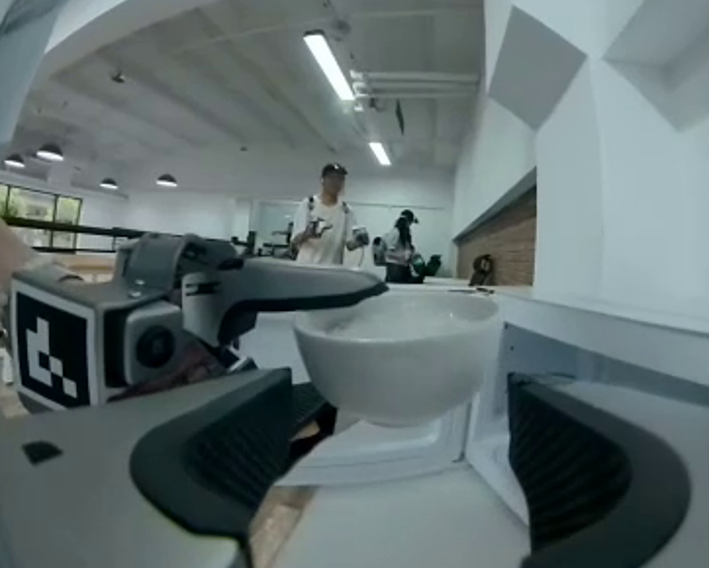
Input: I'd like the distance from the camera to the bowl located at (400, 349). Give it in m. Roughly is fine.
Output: It's about 0.09 metres away.
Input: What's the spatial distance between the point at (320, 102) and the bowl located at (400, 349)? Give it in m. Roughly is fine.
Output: Straight line: 4.14 metres.
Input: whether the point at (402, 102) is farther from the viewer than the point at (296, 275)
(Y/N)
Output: Y
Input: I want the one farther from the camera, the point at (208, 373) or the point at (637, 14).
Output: The point at (637, 14) is deeper.
